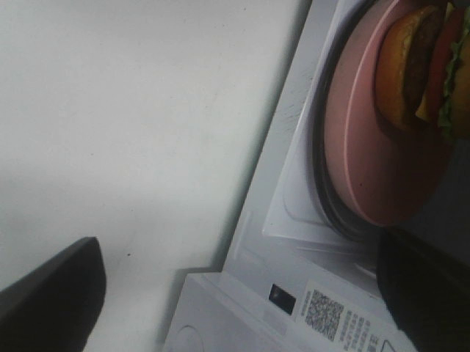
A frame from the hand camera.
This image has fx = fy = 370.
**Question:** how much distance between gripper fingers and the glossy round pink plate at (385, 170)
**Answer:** About 27.0 centimeters

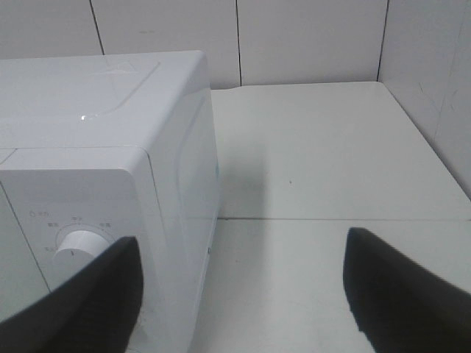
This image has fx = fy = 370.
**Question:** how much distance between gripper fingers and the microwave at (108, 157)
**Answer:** About 14.0 centimeters

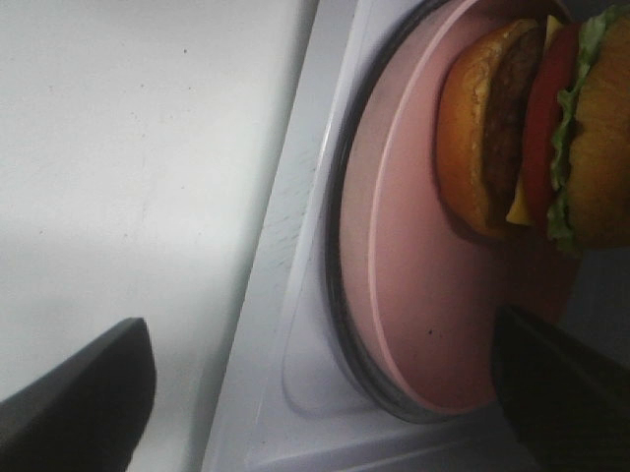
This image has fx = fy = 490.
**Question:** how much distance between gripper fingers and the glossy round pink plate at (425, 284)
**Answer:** About 15.1 centimeters

